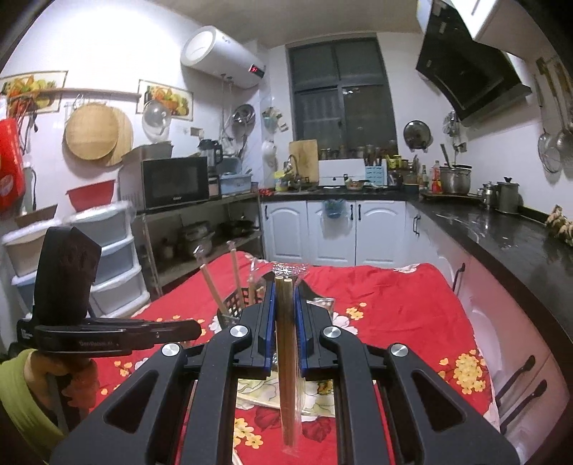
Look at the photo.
estimated 3D distance, the spot at pixel (x=295, y=50) to the spot at pixel (x=377, y=172) (m): 1.94
closer to viewer the spot at pixel (x=172, y=268) vs the spot at pixel (x=377, y=172): spot at pixel (x=172, y=268)
depth to the spot at pixel (x=259, y=198) (m): 1.95
nearest pick (the spot at pixel (x=295, y=50), the spot at pixel (x=436, y=83)): spot at pixel (x=436, y=83)
the spot at pixel (x=214, y=194) depth (from camera) (m): 1.46
the spot at pixel (x=366, y=152) distance from lens (m): 2.07
